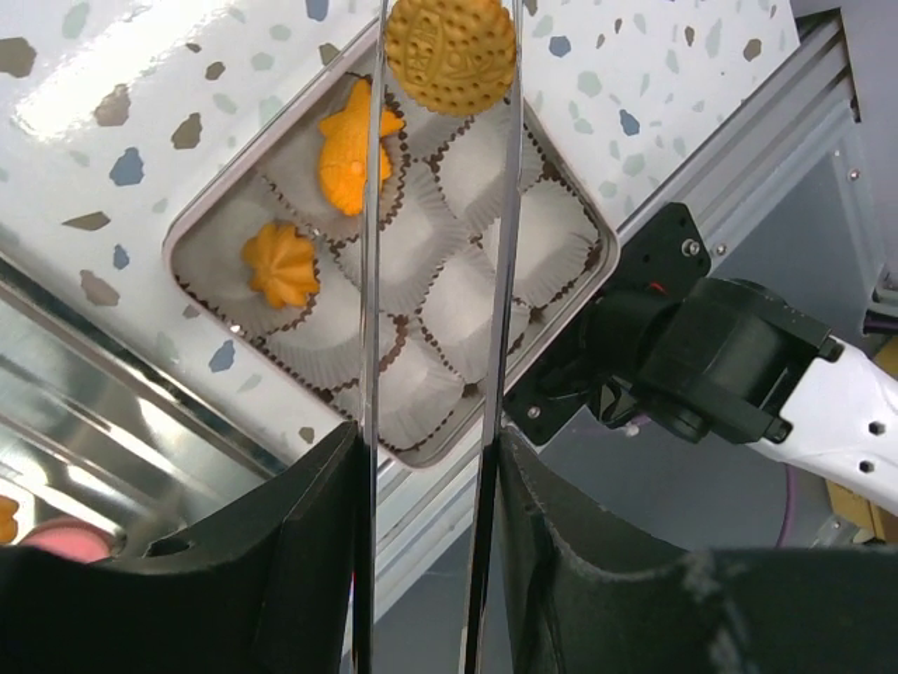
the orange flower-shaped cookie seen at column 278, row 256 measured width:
30 mm
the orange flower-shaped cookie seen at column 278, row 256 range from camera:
263 mm
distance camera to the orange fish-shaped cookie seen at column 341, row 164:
269 mm
